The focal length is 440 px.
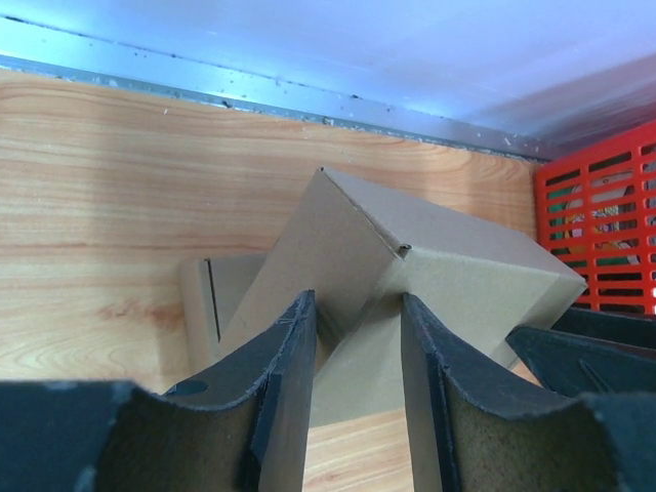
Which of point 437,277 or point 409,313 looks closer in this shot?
point 409,313

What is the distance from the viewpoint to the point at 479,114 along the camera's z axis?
16.31 inches

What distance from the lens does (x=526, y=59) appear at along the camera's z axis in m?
0.323

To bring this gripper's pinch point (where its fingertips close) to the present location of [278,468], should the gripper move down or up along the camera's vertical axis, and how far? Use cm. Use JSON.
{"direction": "down", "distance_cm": 1.8}

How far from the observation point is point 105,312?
0.848 feet

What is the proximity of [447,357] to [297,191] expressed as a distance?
0.828 feet

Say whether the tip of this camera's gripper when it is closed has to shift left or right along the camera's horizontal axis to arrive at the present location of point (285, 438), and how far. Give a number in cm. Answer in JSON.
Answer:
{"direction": "left", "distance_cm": 1.9}

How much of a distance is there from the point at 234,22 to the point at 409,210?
0.175m

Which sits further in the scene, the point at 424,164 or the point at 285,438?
the point at 424,164

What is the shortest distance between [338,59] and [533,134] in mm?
277

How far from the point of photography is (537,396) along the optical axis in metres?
0.068

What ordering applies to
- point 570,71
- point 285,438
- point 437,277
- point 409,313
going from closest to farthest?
point 285,438, point 409,313, point 437,277, point 570,71

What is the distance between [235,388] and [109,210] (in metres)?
0.226

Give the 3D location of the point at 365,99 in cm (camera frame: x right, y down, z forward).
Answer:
(3.2, -12.2, 36.9)

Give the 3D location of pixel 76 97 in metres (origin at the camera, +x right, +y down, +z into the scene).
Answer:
(-0.143, -0.084, 0.264)

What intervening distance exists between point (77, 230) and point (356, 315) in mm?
190

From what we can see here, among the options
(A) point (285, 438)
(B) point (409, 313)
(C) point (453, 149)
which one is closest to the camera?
(A) point (285, 438)

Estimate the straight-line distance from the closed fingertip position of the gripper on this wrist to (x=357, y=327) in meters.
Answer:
0.010

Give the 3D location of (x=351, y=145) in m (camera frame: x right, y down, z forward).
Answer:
(0.019, -0.081, 0.359)

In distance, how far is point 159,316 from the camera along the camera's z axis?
0.892ft

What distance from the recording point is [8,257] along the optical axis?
0.240 m

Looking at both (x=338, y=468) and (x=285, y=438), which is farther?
(x=338, y=468)

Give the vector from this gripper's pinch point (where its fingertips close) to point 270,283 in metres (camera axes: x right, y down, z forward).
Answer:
(-0.033, -0.004, 0.025)

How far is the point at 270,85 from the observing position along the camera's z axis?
32.5cm

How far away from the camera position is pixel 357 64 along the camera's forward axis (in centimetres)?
31.8

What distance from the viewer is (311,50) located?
0.298 m
